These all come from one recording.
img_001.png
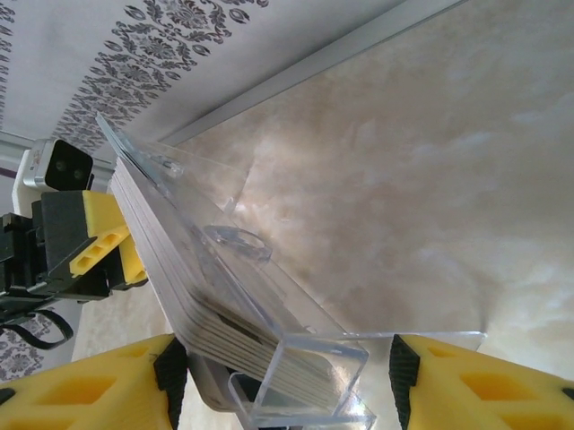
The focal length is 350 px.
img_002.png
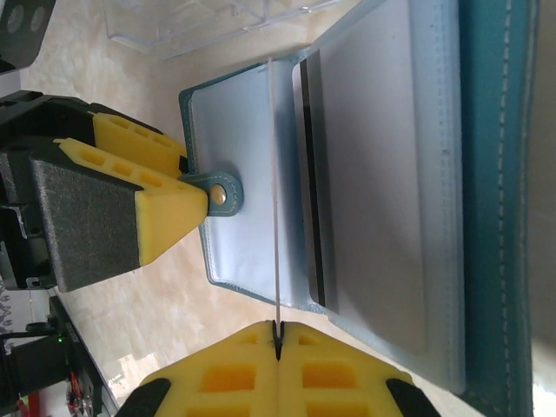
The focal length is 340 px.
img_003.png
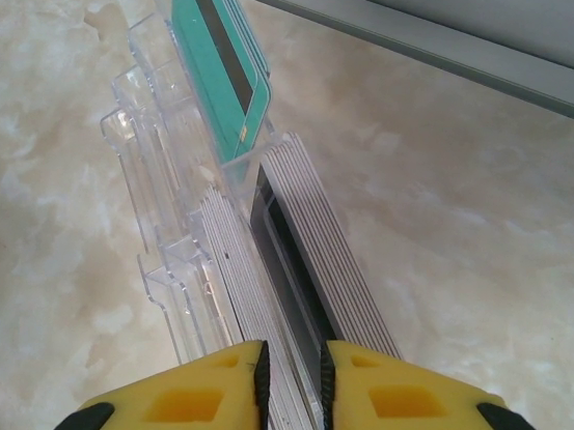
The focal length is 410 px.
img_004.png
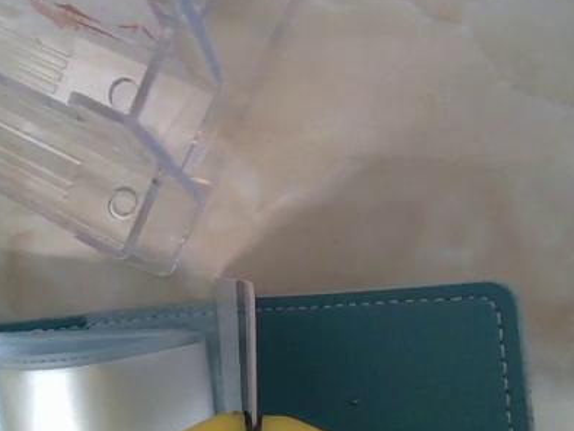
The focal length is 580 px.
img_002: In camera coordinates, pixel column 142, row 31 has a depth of 22.6 cm.
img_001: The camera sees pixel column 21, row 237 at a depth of 23.5 cm.
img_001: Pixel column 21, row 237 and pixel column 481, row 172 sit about 27.6 cm from each other.
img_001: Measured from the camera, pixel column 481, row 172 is 14.3 cm away.
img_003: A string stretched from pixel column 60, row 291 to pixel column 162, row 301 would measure 7.2 cm.
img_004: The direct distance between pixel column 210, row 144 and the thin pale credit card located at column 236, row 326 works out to 4.5 cm.
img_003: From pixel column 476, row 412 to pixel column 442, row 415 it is 0.5 cm.
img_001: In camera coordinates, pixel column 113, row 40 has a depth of 30.5 cm.
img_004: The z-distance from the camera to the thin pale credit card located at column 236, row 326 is 13.5 cm.
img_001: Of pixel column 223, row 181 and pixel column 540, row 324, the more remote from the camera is pixel column 223, row 181.
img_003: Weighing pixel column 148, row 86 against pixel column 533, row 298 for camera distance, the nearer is pixel column 533, row 298.
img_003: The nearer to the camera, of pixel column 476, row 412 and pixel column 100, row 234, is pixel column 476, row 412.
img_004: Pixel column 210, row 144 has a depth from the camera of 14.2 cm.
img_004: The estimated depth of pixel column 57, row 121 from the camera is 14.9 cm.
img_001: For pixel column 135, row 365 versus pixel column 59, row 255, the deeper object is pixel column 59, row 255.
